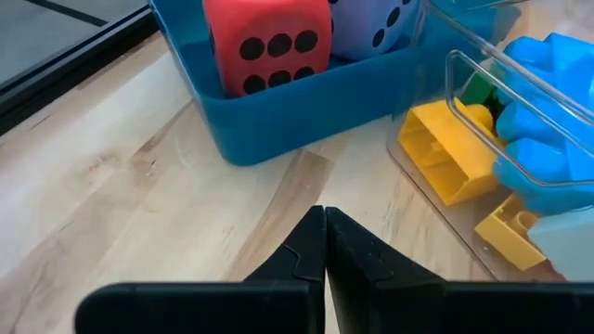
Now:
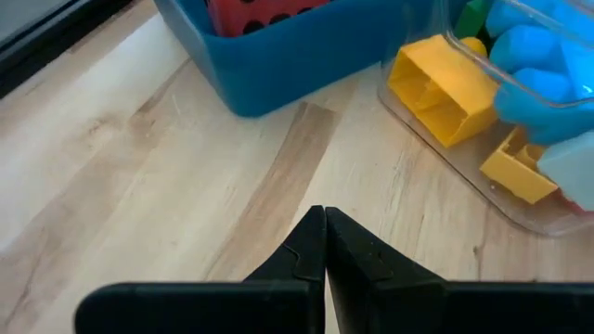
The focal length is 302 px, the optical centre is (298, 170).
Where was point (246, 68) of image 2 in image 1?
[247, 120]
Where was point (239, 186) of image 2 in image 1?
[234, 230]
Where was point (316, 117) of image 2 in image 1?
[309, 163]
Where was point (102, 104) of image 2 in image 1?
[105, 141]
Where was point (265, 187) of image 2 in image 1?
[259, 233]
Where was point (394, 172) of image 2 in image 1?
[383, 221]
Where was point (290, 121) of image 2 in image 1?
[285, 167]
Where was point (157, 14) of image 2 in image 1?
[164, 55]
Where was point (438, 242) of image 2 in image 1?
hidden
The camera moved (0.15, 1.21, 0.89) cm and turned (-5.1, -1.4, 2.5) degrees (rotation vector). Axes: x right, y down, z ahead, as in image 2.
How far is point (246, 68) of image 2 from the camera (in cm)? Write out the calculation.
In image 1: (247, 120)
Lens distortion: small
With the camera's turn undone = (247, 120) rotated by (5.1, 1.4, -2.5) degrees = (251, 94)
Parallax in y = 94 - 68 = 26 px
Pixels from centre = 94 - 170 = -76 px
Depth = (focal length × move down - pixels from centre × move ahead) / parallax = (302 × 1.21 - (-76) × 0.89) / 26 = (365.42 - (-67.64)) / 26 = 433.06 / 26 = 16.7 cm
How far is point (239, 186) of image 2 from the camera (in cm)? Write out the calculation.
In image 1: (234, 230)
Lens distortion: small
With the camera's turn undone = (234, 230) rotated by (5.1, 1.4, -2.5) degrees = (245, 205)
Parallax in y = 205 - 186 = 19 px
Pixels from centre = 205 - 170 = 35 px
Depth = (focal length × move down - pixels from centre × move ahead) / parallax = (302 × 1.21 - 35 × 0.89) / 19 = (365.42 - 31.15) / 19 = 334.27 / 19 = 17.6 cm
